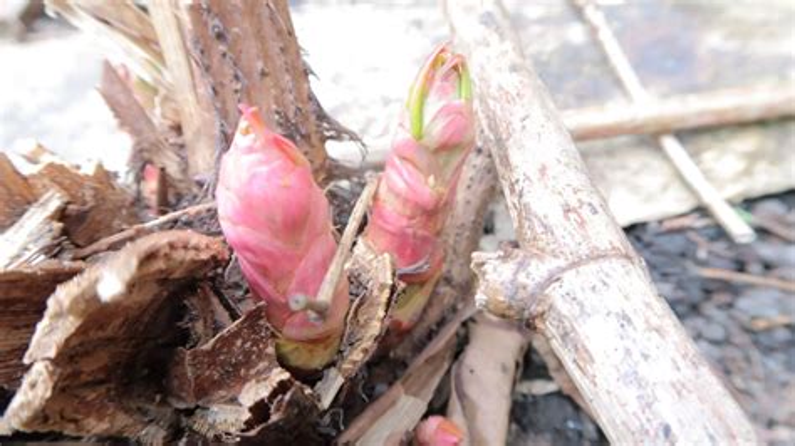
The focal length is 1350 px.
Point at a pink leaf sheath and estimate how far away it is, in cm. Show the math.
Location: (423, 176)
Opposite edges: (396, 327), (446, 46)
Size in the image = √((446 - 396)² + (327 - 46)²) = 285 px
Physical size ≈ 4.0 cm
Distance from the camera = focal length × physical size / size in the image = 1350 × 4.0 / 285 = 18.9 cm
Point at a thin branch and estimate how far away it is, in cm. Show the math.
Location: (138, 230)
Opposite edges: (72, 255), (213, 203)
Size in the image = √((213 - 72)² + (255 - 203)²) = 150 px
Physical size ≈ 2.1 cm
Distance from the camera = focal length × physical size / size in the image = 1350 × 2.1 / 150 = 18.9 cm
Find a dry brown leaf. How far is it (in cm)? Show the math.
Location: (361, 317)
Opposite edges: (326, 408), (381, 254)
Size in the image = √((381 - 326)² + (408 - 254)²) = 164 px
Physical size ≈ 2.3 cm
Distance from the camera = focal length × physical size / size in the image = 1350 × 2.3 / 164 = 18.9 cm
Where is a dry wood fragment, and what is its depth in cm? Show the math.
Location: (457, 247)
Opposite edges: (413, 356), (488, 151)
Size in the image = √((488 - 413)² + (356 - 151)²) = 218 px
Physical size ≈ 3.6 cm
Distance from the camera = focal length × physical size / size in the image = 1350 × 3.6 / 218 = 22.3 cm
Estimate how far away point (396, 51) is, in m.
0.32
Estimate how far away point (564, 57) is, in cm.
31.6
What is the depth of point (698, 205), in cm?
26.6
